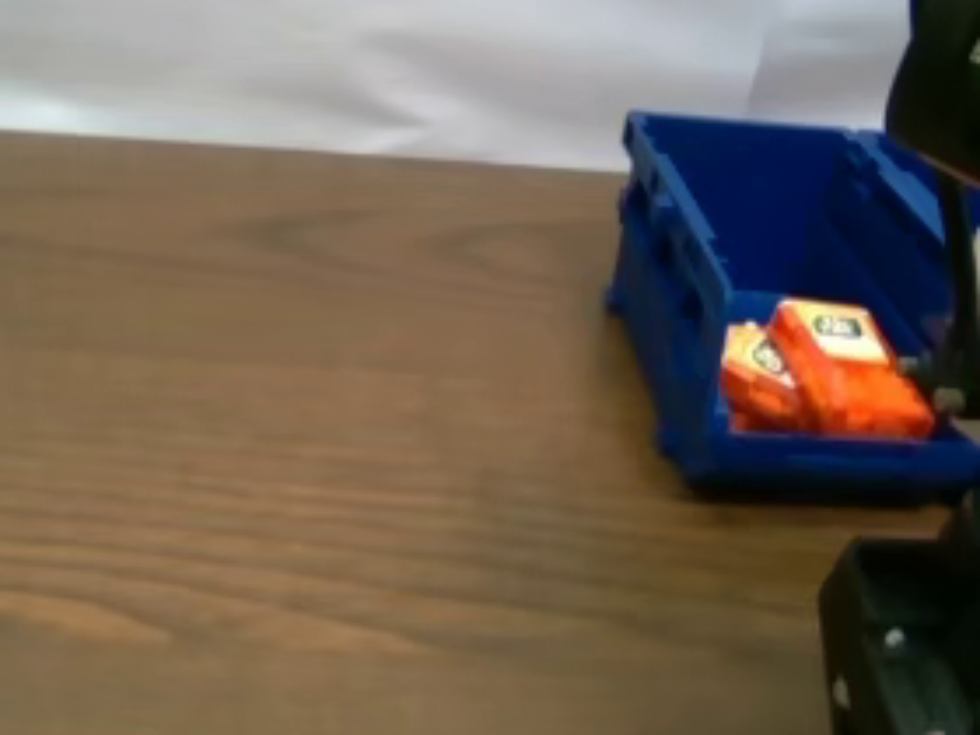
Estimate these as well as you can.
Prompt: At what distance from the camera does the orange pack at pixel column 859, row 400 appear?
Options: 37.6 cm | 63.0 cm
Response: 37.6 cm

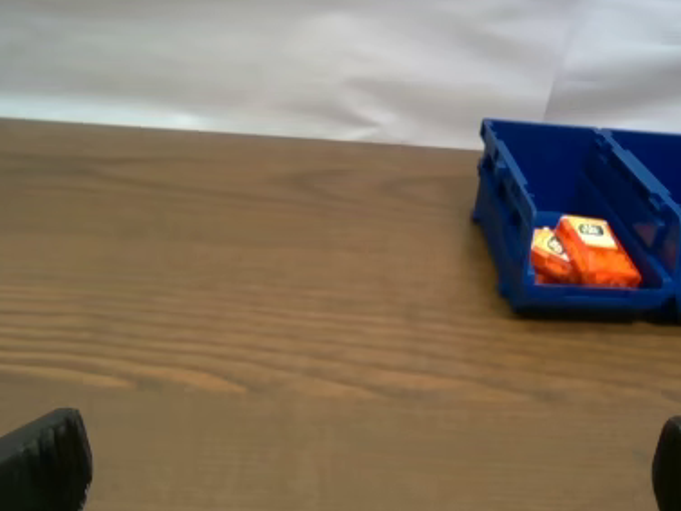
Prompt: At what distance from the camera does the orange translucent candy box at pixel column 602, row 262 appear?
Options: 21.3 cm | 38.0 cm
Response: 38.0 cm

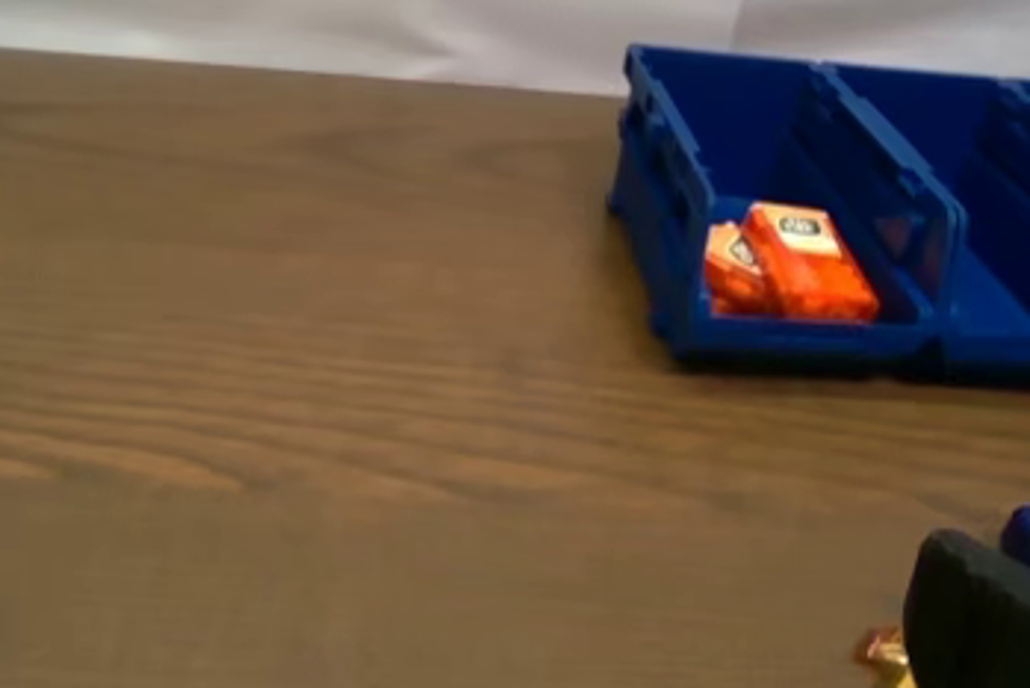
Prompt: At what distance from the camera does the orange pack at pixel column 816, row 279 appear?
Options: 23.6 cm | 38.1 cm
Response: 38.1 cm

